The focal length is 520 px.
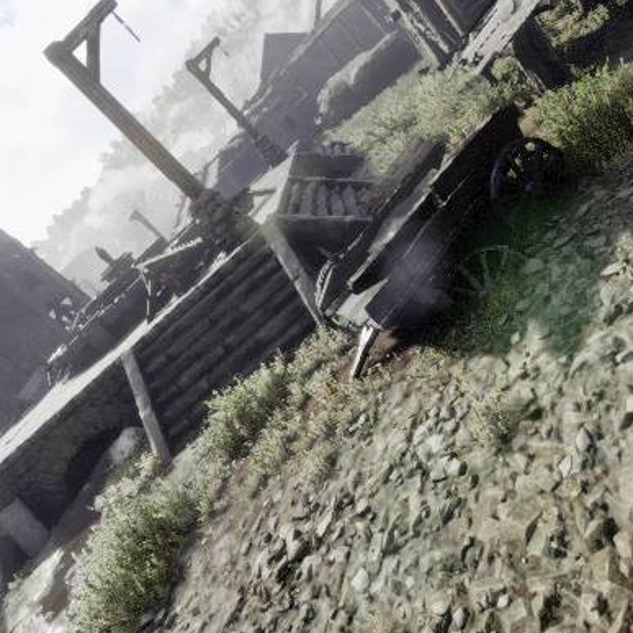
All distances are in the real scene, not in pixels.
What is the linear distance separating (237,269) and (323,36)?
32.4 metres

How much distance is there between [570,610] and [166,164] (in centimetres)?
879

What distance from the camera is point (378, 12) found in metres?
31.9

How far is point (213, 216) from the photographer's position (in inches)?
381

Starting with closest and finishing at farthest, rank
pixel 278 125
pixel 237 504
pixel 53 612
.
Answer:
pixel 237 504, pixel 53 612, pixel 278 125

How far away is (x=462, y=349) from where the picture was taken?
516 centimetres

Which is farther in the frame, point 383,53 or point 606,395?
point 383,53

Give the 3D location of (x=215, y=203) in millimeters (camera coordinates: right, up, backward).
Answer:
(-1888, 2152, -9590)

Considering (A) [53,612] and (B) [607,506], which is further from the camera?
(A) [53,612]

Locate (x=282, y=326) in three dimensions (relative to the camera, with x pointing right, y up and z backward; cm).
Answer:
(-56, -10, -870)

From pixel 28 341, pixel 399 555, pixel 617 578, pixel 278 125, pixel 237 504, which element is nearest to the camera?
pixel 617 578

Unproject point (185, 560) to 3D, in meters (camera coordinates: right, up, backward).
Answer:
(-1.44, -2.63, -6.32)

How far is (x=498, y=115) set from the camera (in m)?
5.73

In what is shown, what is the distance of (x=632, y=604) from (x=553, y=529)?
588mm

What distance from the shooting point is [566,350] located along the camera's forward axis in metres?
4.21

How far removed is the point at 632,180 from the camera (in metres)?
5.04

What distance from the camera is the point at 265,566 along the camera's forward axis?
518 centimetres

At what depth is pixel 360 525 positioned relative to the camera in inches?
182

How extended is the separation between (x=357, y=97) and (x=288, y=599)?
87.2ft

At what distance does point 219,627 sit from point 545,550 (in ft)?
10.3

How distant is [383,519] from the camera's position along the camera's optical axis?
14.7 feet

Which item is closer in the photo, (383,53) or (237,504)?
(237,504)

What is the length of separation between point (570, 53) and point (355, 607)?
9763 millimetres
